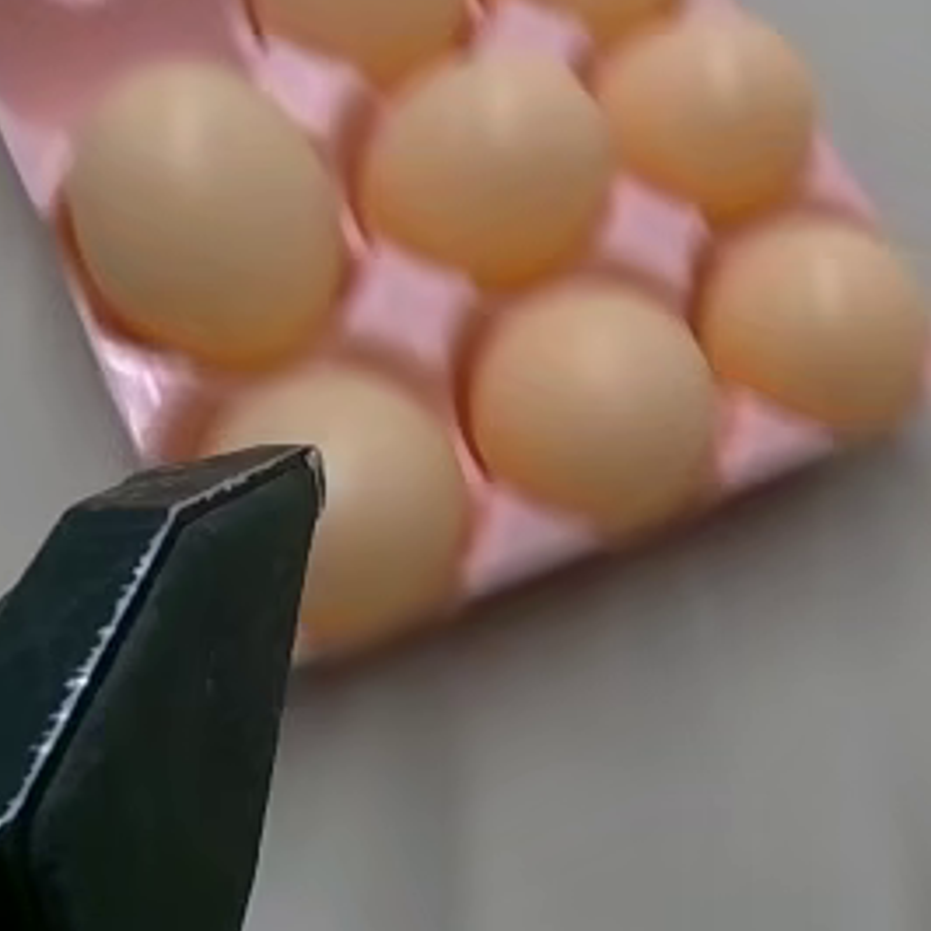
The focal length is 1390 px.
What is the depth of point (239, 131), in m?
0.210
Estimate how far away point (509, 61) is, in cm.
23.3
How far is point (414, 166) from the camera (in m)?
0.226
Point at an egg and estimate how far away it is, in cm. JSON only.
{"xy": [201, 201], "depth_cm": 20.5}
